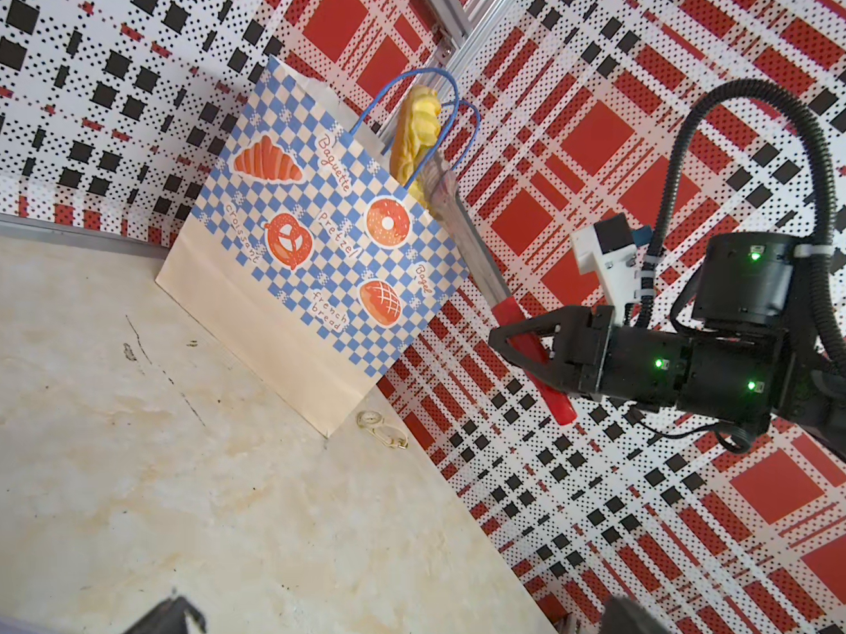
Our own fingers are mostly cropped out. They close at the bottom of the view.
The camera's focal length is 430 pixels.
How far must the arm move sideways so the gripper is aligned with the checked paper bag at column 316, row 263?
left by 78 millimetres
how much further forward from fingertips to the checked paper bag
around 405 millimetres
